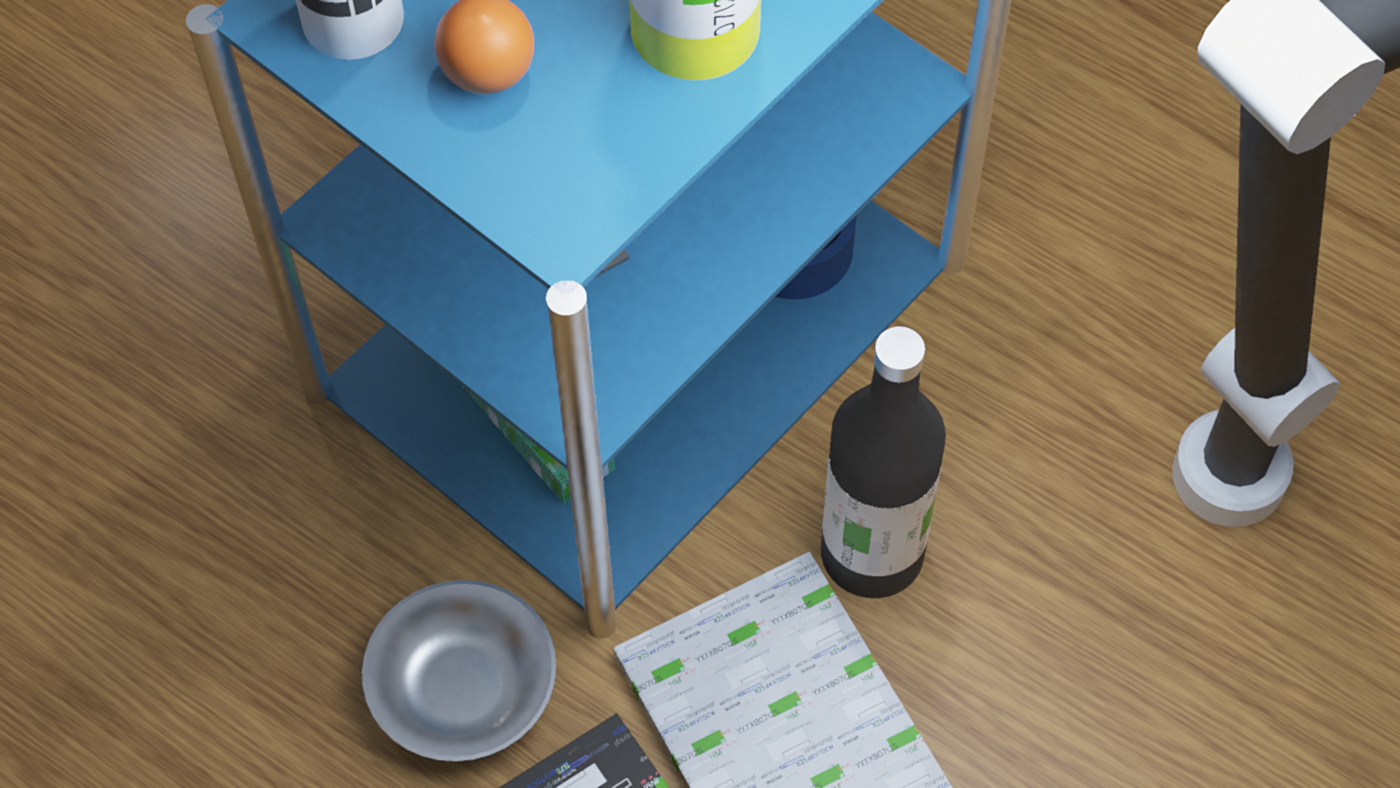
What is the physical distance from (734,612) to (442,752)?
229 mm

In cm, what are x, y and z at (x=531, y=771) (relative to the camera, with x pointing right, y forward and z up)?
(-11.3, 161.4, -25.2)

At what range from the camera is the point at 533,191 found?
136.5 centimetres

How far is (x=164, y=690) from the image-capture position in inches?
67.54

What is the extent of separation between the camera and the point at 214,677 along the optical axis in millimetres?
1720

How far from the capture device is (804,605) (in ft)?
5.658

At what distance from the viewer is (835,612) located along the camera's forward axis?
1722mm

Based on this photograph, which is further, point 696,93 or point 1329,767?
point 1329,767

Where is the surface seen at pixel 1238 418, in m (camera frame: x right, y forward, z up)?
(0.373, 1.672, -0.017)

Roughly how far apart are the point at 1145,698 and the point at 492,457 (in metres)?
0.506

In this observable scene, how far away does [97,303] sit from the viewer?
1868 mm

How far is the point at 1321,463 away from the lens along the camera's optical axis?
1.796 metres

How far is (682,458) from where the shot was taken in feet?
5.885

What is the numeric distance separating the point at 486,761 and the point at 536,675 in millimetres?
69

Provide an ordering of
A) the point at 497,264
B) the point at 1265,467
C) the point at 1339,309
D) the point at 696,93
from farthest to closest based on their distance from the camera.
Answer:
the point at 1339,309 → the point at 1265,467 → the point at 497,264 → the point at 696,93

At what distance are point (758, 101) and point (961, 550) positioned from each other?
1.614ft

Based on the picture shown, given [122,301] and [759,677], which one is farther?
[122,301]
